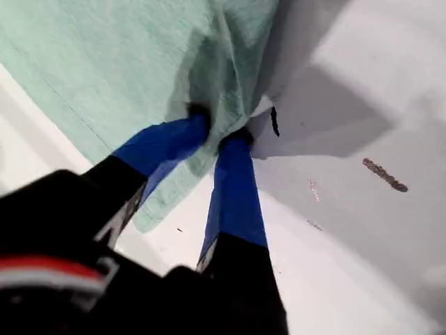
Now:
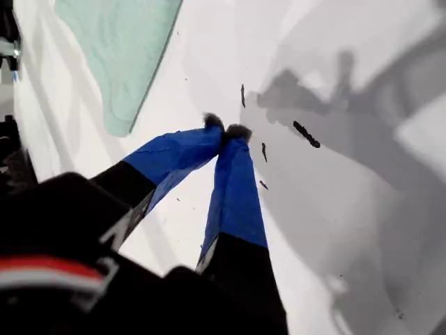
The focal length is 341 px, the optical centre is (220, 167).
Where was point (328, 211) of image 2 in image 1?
[415, 250]
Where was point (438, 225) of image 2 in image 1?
out of view
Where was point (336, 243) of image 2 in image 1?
[427, 279]
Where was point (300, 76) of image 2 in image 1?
[364, 106]
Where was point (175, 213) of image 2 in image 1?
[179, 244]
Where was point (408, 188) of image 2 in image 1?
out of view
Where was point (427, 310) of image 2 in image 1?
out of view
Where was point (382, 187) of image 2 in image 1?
out of view
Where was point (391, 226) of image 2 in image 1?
out of view
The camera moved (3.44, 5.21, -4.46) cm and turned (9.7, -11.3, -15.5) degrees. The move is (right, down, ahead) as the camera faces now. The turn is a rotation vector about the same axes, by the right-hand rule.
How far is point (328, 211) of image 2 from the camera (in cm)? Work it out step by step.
Same point in image 1: (415, 250)
Lens distortion: small
With the camera's turn undone = (415, 250) rotated by (-9.7, 11.3, 15.5) degrees = (490, 405)
Parallax in y = 405 − 211 = 194 px
Pixels from centre = 405 − 167 = 238 px
Depth = (focal length × move down − pixels from centre × move ahead) ÷ parallax = (341 × 5.21 − 238 × (-4.46)) ÷ 194 = (1776.61 − (-1061.48)) ÷ 194 = 2838.09 ÷ 194 = 14.6 cm
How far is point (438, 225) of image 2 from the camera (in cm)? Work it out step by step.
Same point in image 1: out of view, so can't triangulate
Depth ≈ 11.6 cm
